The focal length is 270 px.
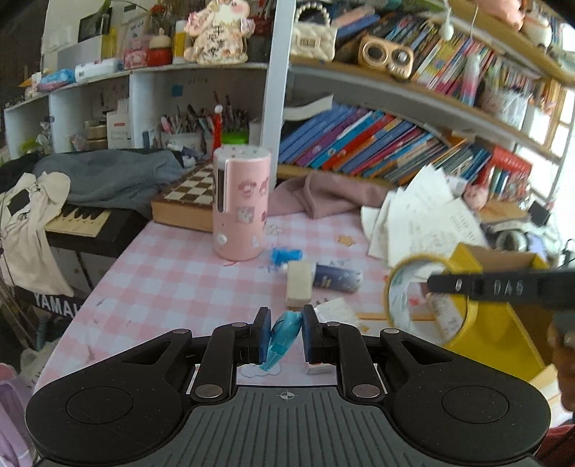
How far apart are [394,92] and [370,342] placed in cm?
73.6

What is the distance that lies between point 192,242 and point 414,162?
2.033 ft

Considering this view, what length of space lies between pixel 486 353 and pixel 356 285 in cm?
21.0

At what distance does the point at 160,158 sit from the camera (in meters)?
0.539

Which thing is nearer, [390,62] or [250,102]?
[390,62]

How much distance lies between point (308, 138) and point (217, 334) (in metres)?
0.665

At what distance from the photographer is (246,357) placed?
9.3cm

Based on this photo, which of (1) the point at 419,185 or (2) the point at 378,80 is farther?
(1) the point at 419,185

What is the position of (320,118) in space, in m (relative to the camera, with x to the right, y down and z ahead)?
(0.081, -0.337, 0.636)

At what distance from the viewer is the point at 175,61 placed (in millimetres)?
521

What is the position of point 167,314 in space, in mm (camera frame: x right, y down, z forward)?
(-157, 86, 315)

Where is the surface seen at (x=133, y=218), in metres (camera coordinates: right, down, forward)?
(-0.305, -0.058, 0.463)

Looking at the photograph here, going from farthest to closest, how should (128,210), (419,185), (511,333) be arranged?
(419,185)
(128,210)
(511,333)

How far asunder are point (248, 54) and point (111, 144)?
0.527 m

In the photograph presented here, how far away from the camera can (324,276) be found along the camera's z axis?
0.378 metres

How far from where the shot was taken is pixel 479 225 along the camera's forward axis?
1.986ft

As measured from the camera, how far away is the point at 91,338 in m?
0.257

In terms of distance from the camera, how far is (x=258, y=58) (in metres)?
0.529

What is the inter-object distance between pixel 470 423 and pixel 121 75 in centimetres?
89.9

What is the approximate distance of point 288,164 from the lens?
2.329 feet

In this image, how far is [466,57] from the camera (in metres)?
0.470

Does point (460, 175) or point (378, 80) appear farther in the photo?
point (460, 175)

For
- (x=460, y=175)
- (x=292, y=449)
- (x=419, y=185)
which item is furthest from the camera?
(x=460, y=175)
